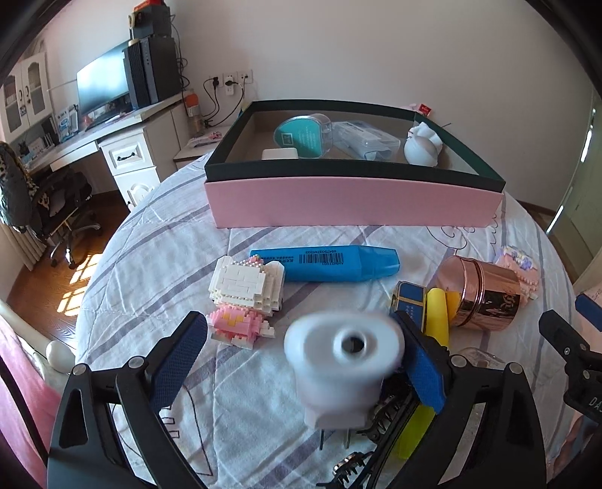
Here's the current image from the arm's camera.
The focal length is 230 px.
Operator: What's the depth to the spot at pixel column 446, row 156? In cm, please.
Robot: 25.4 cm
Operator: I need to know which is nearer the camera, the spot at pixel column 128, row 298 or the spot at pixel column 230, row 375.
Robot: The spot at pixel column 230, row 375
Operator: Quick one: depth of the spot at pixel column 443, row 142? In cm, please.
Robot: 25.4 cm
